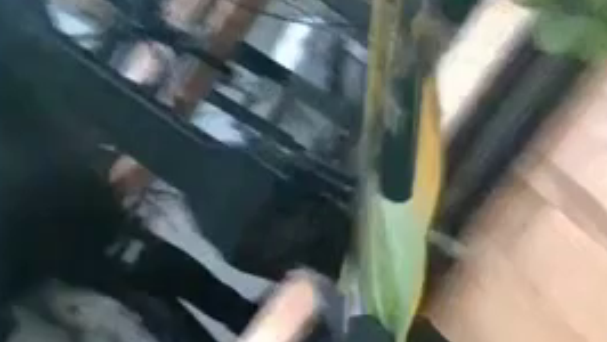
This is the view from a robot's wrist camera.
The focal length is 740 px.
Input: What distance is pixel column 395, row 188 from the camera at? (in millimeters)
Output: 112 mm.
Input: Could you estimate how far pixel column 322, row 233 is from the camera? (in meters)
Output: 0.531 m.
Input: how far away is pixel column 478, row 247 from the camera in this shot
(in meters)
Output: 0.516 m.
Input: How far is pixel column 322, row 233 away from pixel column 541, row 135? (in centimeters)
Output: 16.9 cm.
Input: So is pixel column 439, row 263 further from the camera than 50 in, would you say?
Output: No.
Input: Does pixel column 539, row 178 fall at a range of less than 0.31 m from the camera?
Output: No.
